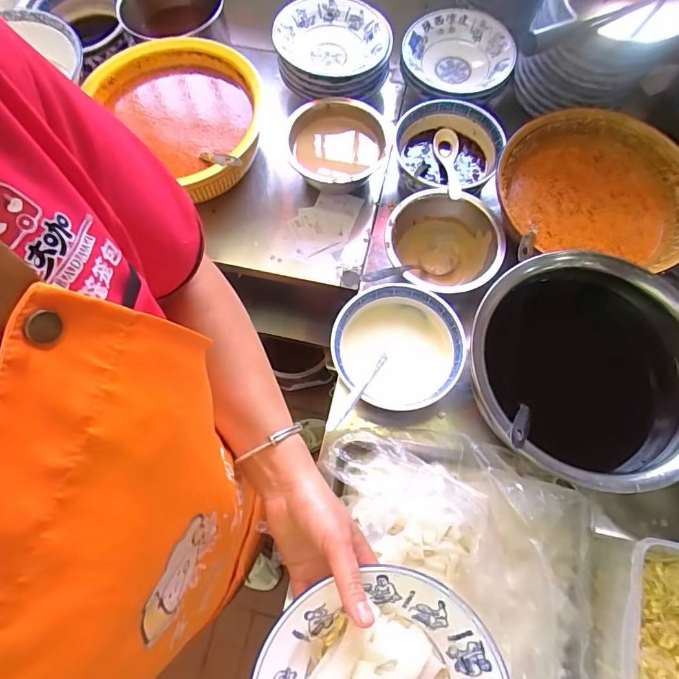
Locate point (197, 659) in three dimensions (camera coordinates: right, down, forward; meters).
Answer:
(-0.440, 0.990, 1.347)

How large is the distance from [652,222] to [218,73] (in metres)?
0.77

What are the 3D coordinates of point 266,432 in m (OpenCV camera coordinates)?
(-0.067, 0.085, 0.400)

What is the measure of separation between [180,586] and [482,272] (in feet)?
1.83

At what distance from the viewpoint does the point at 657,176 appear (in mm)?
688

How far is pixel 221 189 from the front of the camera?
712mm

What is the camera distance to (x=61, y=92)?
0.20 m

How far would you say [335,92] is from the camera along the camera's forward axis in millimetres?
765

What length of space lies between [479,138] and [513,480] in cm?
59.6

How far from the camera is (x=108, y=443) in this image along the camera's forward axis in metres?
0.20

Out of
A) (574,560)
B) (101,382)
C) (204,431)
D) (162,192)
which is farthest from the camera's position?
(574,560)

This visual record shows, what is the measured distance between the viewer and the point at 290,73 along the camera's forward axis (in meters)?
0.78

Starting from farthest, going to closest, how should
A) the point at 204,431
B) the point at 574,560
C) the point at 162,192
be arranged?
the point at 574,560
the point at 162,192
the point at 204,431

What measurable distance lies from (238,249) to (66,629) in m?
0.64

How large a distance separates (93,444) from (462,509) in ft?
1.47

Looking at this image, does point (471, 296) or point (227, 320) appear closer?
point (227, 320)

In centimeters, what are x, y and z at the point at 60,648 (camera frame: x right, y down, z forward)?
(-11.8, 13.1, 18.4)

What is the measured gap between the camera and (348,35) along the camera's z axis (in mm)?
850

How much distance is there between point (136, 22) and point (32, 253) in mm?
951

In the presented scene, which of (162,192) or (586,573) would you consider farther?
(586,573)

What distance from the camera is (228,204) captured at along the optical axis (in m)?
0.79

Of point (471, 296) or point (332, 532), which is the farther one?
point (471, 296)

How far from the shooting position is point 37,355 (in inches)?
6.85
